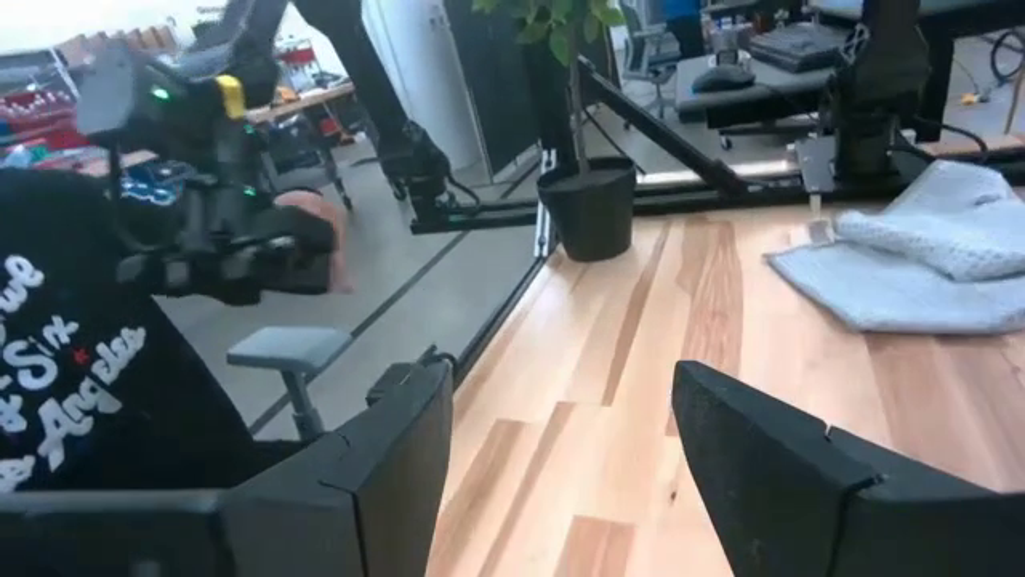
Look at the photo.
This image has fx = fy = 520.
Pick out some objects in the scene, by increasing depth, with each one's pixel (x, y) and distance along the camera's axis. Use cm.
1. gray cloth: [948, 255]; 41.1 cm
2. potted plant: [588, 201]; 57.7 cm
3. black computer mouse: [724, 77]; 97.1 cm
4. white cabinet: [414, 42]; 373.4 cm

